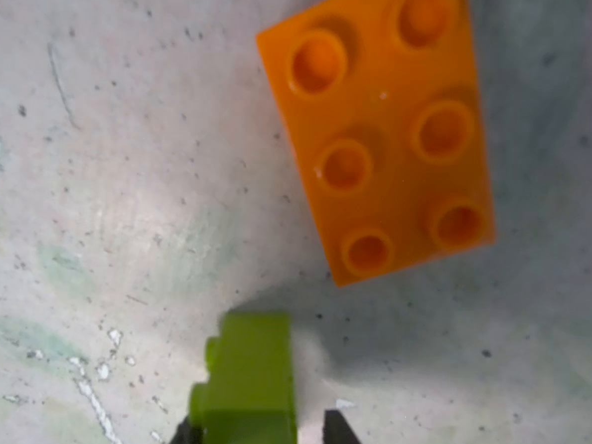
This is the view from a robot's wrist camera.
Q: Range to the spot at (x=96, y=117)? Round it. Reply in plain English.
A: The distance between the camera and the spot at (x=96, y=117) comes out to 8 centimetres.
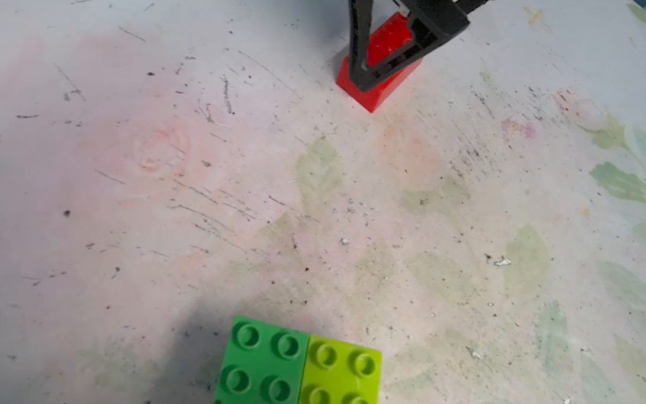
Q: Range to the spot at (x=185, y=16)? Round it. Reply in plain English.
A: The distance between the camera and the spot at (x=185, y=16) comes out to 26 centimetres.
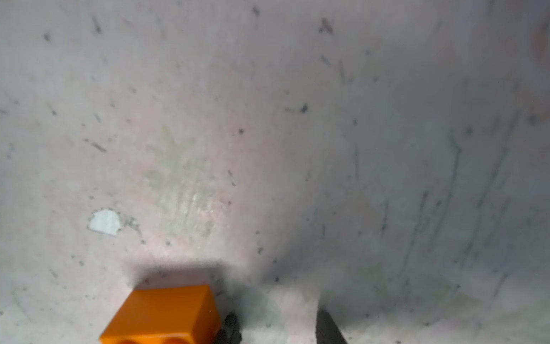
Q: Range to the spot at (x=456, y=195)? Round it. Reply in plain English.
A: The distance between the camera and the spot at (x=456, y=195) comes out to 7 centimetres.
